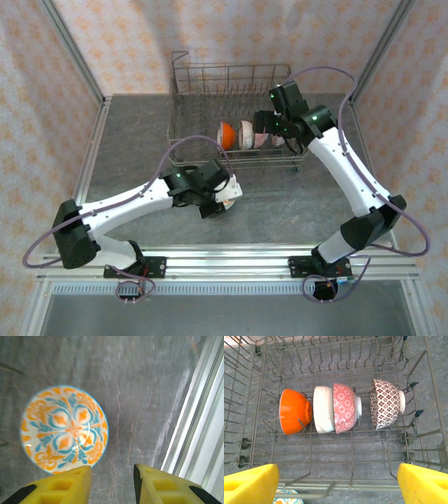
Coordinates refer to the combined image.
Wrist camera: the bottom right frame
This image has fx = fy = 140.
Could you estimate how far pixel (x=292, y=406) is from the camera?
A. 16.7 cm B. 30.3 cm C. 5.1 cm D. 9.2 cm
B. 30.3 cm
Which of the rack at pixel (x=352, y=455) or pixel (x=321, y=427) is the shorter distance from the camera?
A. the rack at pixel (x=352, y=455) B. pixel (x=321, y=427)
B. pixel (x=321, y=427)
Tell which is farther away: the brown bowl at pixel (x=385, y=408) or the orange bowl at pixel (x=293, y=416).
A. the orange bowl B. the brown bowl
A. the orange bowl
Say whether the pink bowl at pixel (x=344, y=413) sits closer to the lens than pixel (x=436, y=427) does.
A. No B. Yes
B. Yes
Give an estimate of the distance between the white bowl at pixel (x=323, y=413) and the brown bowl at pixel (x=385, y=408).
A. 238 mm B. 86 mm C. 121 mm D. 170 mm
C. 121 mm
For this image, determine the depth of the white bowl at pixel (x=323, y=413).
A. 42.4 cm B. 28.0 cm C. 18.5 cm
B. 28.0 cm
